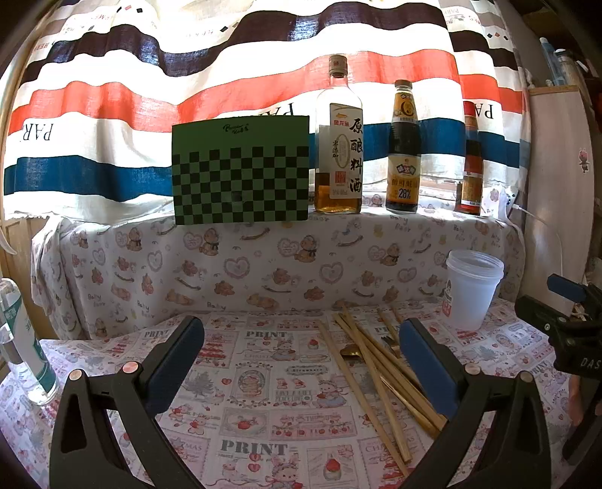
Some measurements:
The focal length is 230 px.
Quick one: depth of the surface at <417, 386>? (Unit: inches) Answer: 7.5in.
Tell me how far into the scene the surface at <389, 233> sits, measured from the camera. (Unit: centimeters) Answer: 32.9cm.
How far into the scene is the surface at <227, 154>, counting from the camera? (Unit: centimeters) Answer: 25.1cm.
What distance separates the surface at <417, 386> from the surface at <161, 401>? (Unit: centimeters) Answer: 23.7cm.
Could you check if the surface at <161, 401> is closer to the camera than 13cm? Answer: Yes.
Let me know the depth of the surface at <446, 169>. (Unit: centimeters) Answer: 31.6cm.
